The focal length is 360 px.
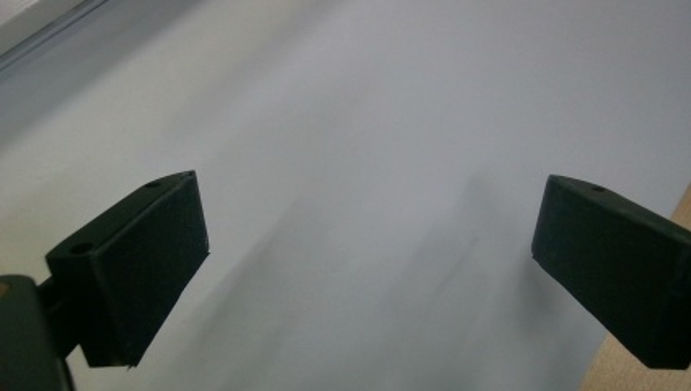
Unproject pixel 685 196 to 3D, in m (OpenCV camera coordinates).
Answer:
(0.115, 0.000, 0.119)

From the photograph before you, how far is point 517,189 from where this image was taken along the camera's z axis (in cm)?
12.3

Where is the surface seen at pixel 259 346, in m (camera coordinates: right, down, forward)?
(-0.026, 0.046, 0.107)

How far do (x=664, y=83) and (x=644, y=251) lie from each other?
0.383 feet

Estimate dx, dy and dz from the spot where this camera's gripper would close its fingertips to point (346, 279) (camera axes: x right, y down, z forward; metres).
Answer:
(-0.010, 0.025, 0.002)

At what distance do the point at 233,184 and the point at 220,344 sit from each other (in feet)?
0.178

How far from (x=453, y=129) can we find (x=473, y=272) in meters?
0.055

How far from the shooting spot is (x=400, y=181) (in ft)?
0.417

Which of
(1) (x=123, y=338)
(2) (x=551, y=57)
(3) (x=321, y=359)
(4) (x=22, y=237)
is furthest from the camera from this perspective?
(2) (x=551, y=57)

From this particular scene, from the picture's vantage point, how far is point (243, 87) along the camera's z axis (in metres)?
0.148

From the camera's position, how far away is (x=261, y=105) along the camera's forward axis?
0.473ft

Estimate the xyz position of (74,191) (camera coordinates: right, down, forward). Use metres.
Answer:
(-0.102, -0.002, 0.132)

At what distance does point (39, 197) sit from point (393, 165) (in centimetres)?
13.3

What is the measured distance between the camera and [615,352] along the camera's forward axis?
0.101 m

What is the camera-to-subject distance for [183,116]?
0.144 metres

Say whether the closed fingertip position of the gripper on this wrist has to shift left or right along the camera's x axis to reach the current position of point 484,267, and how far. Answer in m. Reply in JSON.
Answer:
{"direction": "right", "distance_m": 0.035}

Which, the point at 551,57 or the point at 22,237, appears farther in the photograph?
the point at 551,57

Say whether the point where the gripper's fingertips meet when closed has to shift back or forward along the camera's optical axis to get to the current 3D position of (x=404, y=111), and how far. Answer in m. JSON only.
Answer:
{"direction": "forward", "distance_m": 0.028}

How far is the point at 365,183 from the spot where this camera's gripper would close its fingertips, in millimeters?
17

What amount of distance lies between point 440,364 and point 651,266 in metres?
0.060

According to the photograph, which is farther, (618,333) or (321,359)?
(321,359)

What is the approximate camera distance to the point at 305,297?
4.41 inches

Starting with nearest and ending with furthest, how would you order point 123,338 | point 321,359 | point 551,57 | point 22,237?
point 123,338
point 321,359
point 22,237
point 551,57

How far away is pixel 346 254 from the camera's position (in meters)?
0.117

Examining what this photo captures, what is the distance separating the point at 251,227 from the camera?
0.402 feet

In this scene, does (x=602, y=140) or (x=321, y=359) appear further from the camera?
(x=602, y=140)

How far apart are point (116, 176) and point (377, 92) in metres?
0.107
